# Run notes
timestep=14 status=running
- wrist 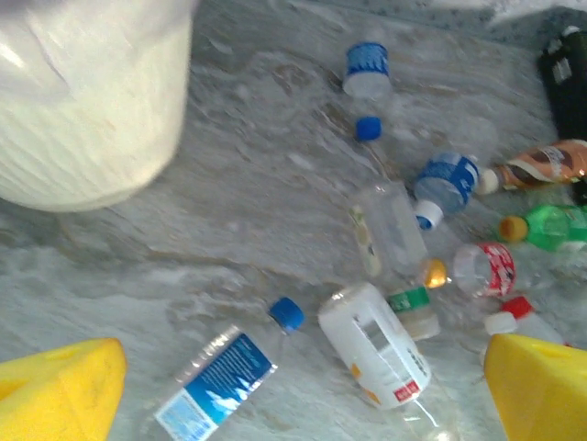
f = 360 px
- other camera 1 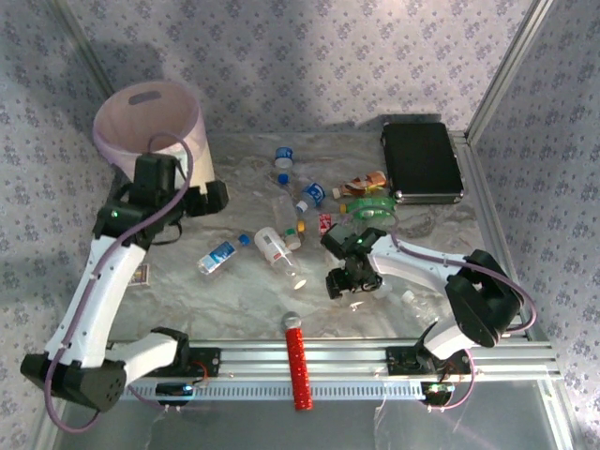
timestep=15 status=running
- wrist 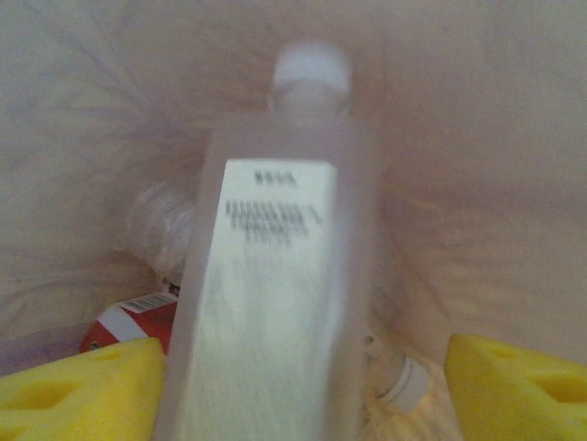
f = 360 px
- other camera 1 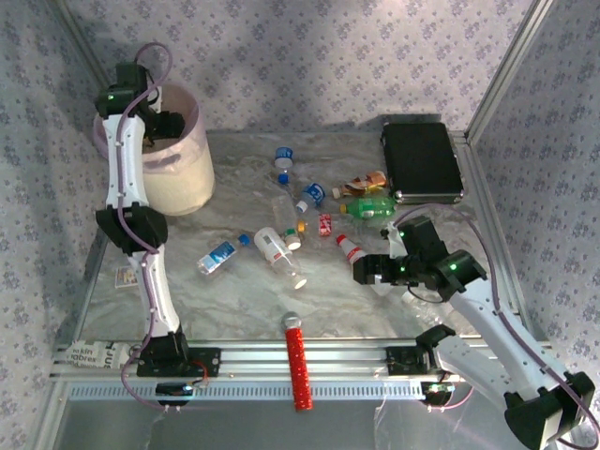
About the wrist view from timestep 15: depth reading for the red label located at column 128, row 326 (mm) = 189
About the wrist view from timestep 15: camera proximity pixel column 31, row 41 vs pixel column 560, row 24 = pixel column 560, row 24
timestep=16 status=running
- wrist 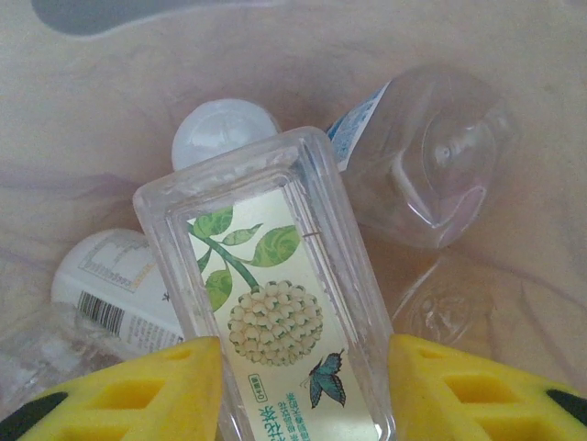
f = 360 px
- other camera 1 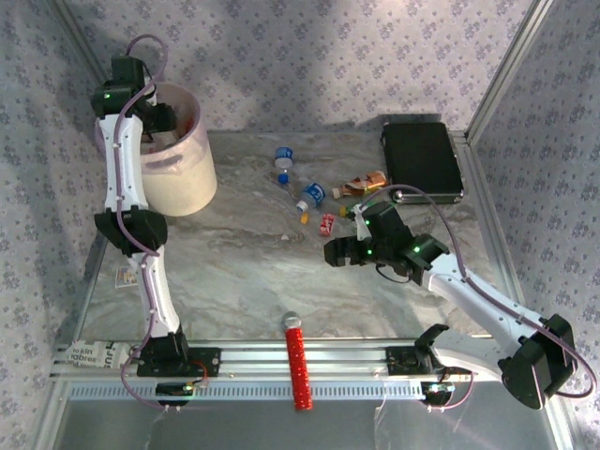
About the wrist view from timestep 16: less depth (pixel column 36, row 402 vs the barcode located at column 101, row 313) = pixel column 36, row 402
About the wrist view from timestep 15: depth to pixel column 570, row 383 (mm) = 69
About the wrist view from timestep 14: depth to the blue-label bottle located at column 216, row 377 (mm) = 288
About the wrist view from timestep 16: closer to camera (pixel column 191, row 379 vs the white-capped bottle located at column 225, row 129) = pixel column 191, row 379
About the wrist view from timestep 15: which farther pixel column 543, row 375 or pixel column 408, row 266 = pixel column 408, row 266
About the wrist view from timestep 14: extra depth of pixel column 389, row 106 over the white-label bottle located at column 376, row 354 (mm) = 176
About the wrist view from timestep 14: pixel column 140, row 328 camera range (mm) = 334
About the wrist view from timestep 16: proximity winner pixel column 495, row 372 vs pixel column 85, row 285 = pixel column 495, row 372
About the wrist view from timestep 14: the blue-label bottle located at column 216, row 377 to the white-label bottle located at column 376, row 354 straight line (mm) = 137
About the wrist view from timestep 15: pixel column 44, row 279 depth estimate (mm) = 190
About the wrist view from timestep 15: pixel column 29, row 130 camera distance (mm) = 152
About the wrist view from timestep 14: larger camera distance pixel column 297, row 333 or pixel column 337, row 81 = pixel column 337, row 81
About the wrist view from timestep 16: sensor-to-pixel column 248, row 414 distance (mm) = 103
